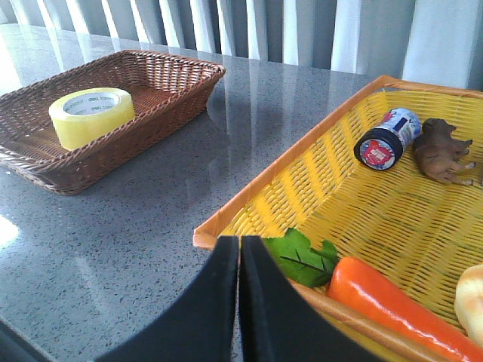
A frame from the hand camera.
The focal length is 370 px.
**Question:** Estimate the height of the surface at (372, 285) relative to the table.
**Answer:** It's 5.8 centimeters up.

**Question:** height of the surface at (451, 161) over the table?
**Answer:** Its height is 3.4 centimeters.

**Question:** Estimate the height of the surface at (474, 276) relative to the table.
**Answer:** Its height is 4.7 centimeters.

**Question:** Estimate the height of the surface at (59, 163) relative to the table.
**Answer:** It's 6.3 centimeters up.

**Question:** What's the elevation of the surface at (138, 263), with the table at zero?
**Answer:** It's 0.0 centimeters up.

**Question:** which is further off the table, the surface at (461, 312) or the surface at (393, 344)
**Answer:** It's the surface at (393, 344).

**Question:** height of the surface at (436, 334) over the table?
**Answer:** It's 5.3 centimeters up.

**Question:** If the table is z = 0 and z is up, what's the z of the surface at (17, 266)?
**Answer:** It's 0.0 centimeters up.

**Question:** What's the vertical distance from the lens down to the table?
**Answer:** The camera is at 27.9 centimeters.

